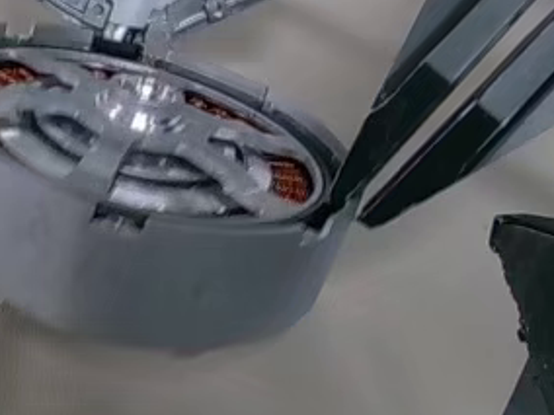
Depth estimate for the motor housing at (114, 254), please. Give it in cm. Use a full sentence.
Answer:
The range from the camera to the motor housing at (114, 254) is 12.7 centimeters.
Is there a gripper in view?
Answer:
Yes, dark gripper fingers are in view.
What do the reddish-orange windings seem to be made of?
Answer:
Copper wire
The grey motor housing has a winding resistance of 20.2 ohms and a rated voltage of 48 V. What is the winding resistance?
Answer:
20.2 ohms
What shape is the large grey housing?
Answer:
It is a short, round cylinder.
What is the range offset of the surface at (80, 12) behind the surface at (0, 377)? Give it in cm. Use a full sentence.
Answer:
Depth-wise, the surface at (80, 12) exceeds the surface at (0, 377) by 3.3 centimeters.
